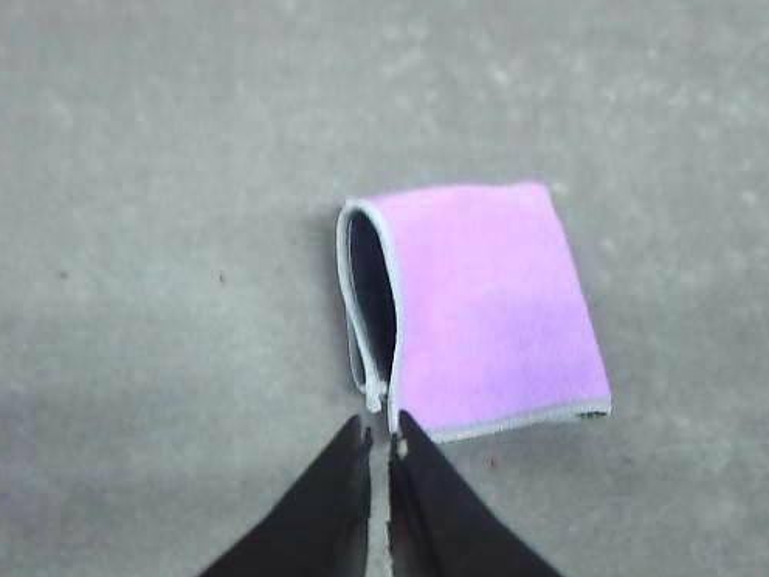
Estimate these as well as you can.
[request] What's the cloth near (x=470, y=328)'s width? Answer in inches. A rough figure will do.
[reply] 5
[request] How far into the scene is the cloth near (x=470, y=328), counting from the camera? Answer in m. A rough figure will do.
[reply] 0.33
